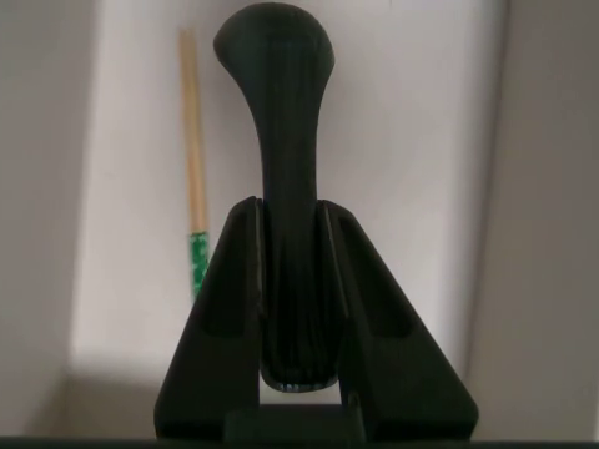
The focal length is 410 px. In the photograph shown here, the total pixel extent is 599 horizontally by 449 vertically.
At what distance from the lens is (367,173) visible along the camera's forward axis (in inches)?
12.15

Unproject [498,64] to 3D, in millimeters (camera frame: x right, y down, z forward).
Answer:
(142, -116, 306)

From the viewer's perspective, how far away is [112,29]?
302 mm

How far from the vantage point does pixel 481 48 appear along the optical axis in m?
0.304

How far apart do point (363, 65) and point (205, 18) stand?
0.124 m

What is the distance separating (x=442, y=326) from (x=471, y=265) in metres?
0.052

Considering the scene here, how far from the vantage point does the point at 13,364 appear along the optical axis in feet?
0.826

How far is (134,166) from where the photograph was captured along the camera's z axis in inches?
12.04

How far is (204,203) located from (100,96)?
120 millimetres

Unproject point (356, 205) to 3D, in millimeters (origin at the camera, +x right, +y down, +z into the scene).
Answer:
(41, -14, 309)

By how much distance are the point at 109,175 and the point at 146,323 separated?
0.122 m

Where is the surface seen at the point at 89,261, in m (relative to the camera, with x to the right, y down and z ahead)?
(-0.169, 0.030, 0.310)

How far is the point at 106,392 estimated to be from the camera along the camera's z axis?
32.4 cm

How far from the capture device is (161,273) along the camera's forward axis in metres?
0.310

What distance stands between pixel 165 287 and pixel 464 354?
23.7cm

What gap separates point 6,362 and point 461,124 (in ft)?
1.160

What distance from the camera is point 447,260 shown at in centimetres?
31.9

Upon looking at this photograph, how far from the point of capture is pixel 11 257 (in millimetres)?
239
